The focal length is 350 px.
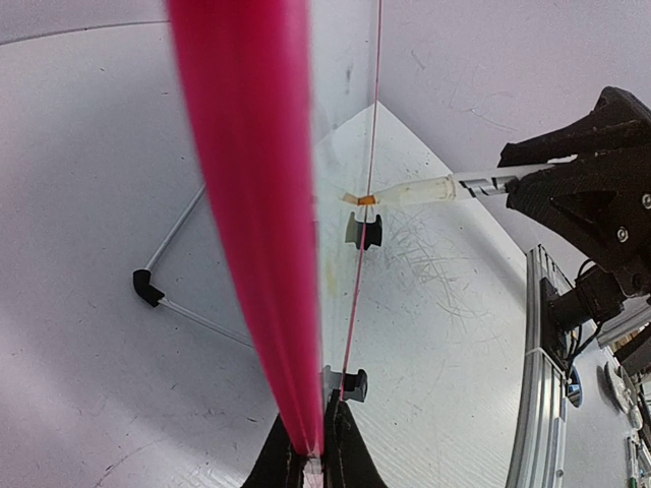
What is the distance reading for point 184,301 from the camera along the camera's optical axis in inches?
8.49

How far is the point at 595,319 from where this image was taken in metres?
0.40

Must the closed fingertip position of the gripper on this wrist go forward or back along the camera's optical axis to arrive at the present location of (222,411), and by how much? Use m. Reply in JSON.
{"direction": "forward", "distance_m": 0.092}

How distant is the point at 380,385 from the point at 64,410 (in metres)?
0.22

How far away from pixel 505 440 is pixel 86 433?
37.8cm

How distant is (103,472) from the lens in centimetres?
12.8

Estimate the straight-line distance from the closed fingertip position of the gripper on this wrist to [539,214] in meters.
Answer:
0.11

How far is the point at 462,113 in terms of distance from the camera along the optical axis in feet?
1.96

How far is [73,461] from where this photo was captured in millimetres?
123

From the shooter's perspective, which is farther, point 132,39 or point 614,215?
point 132,39

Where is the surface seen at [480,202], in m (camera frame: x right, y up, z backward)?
(0.320, 0.068, -0.624)

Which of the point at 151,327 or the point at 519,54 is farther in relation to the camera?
the point at 519,54

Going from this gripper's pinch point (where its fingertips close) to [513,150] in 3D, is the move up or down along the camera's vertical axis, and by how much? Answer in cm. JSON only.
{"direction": "up", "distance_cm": 8.6}

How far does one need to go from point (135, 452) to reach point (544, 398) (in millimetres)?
457

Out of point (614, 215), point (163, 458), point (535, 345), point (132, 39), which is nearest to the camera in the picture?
point (614, 215)

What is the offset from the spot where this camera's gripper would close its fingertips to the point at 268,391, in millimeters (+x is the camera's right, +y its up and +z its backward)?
(-32, -49, -116)

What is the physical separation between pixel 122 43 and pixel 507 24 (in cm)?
61.5

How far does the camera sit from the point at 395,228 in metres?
0.40

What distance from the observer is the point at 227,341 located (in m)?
0.22

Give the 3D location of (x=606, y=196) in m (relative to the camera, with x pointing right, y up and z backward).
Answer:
(0.128, 0.018, -0.115)

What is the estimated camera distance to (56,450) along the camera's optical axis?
12.0 cm

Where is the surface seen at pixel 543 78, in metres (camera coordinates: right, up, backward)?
(0.409, 0.286, -0.487)

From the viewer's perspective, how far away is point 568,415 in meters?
0.36

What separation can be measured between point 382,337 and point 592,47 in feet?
2.01

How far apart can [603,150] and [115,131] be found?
338 millimetres

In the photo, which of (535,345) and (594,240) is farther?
(535,345)

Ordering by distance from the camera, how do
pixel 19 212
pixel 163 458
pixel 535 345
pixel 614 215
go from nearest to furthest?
pixel 614 215, pixel 163 458, pixel 19 212, pixel 535 345
